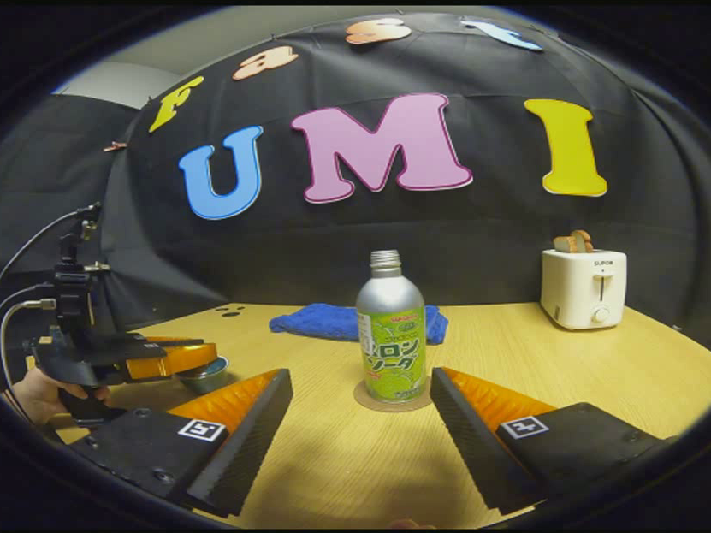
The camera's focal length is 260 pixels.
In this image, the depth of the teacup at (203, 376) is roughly 24.2 cm.
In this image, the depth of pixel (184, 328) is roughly 55.5 cm.
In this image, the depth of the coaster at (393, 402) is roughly 24.2 cm.
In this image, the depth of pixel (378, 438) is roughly 18.3 cm.
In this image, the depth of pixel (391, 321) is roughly 23.3 cm.
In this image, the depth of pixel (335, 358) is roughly 37.6 cm.
